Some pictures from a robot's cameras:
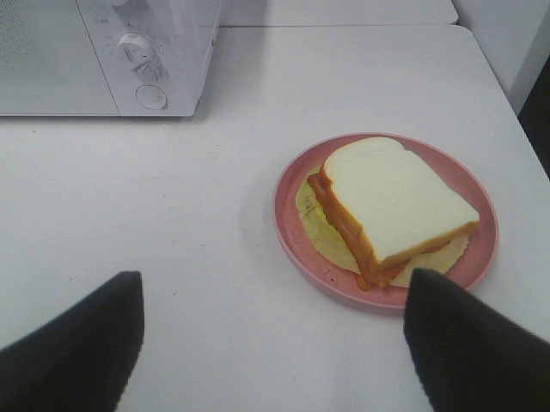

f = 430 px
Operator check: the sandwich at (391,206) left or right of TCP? right
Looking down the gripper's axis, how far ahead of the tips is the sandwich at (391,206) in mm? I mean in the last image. approx. 251 millimetres
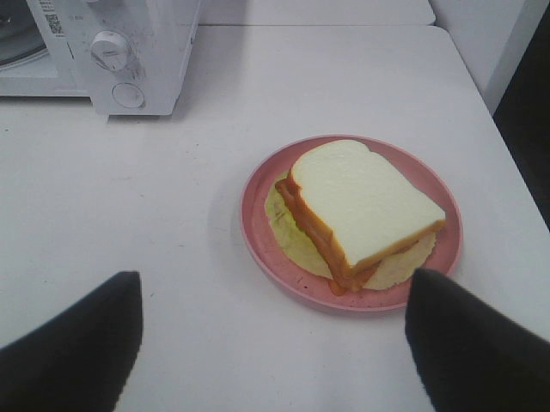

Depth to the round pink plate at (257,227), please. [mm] approx. 420 millimetres
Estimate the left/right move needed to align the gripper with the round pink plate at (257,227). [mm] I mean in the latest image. left 11 millimetres
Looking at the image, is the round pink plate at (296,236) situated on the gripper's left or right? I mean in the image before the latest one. right
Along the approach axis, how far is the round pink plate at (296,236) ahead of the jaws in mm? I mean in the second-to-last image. approx. 269 millimetres
